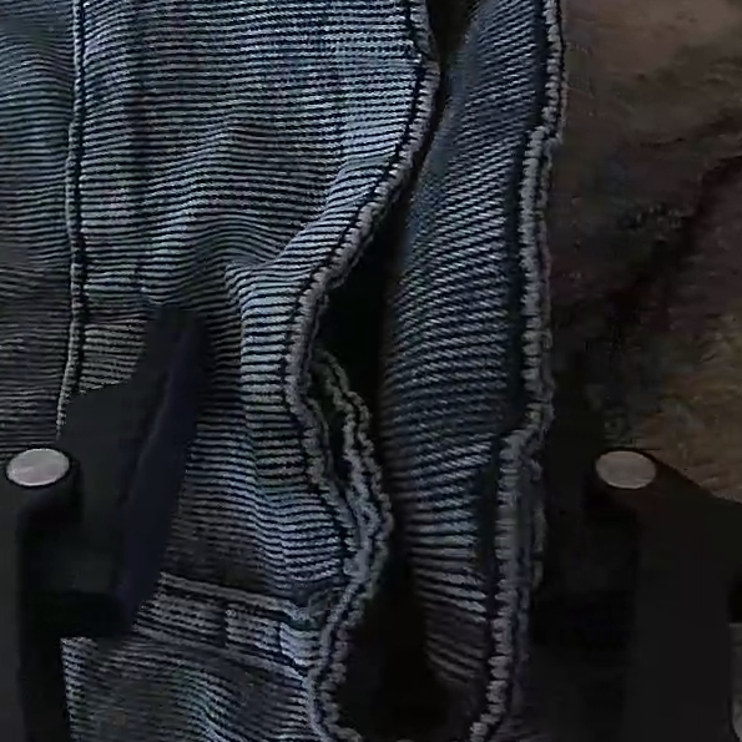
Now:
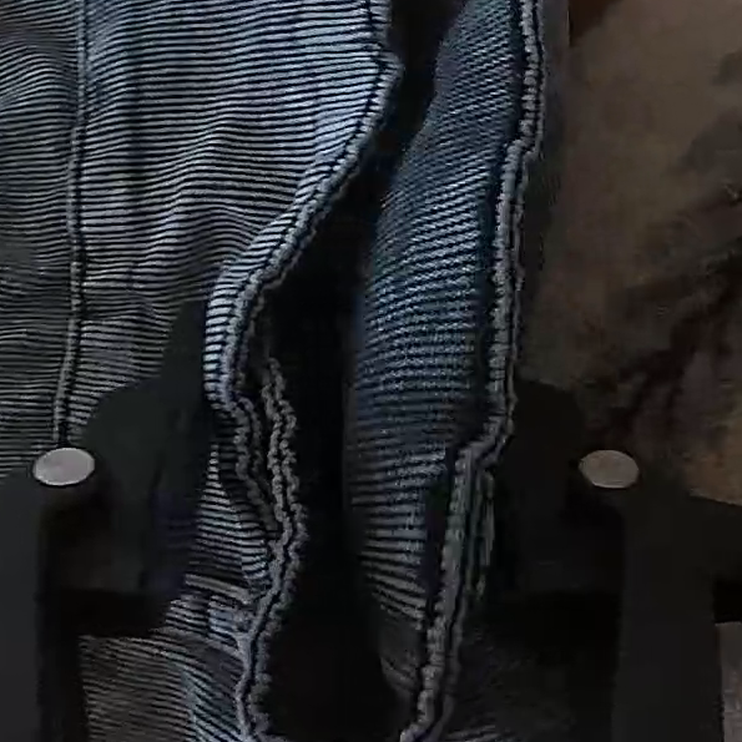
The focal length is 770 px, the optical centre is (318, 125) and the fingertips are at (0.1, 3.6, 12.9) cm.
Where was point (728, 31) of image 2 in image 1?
[639, 53]
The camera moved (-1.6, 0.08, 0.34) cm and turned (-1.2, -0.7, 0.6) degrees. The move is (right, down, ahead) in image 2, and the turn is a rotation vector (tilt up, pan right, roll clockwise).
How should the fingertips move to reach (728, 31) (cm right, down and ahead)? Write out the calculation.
In image 1: (639, 53)
Lens distortion: too large to triangulate
Estimated depth ~ 12.8 cm
Right of the camera ~ 7.6 cm
Down from the camera ~ -1.7 cm
Offset = (right, down, depth) - fingertips = (7.6, -1.7, 12.8) - (0.1, 3.6, 12.9) = (7.5, -5.3, -0.1) cm
Between the fingers? no
